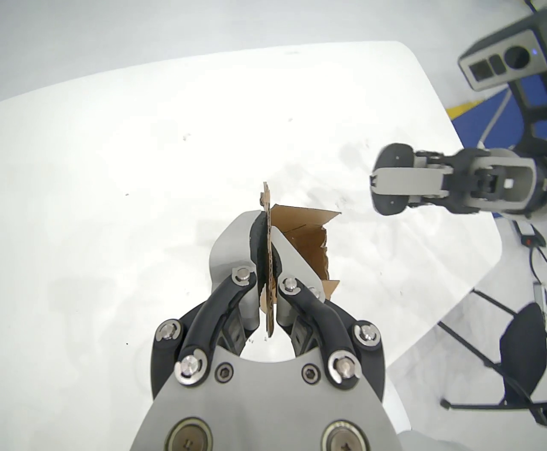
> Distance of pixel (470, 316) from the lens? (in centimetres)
131.4 cm
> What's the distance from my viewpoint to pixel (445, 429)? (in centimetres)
115.3 cm
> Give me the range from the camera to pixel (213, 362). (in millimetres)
61 mm
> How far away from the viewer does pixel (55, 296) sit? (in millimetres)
218 mm
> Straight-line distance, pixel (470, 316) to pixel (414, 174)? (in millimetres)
1862 mm
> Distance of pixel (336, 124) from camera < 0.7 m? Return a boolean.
true
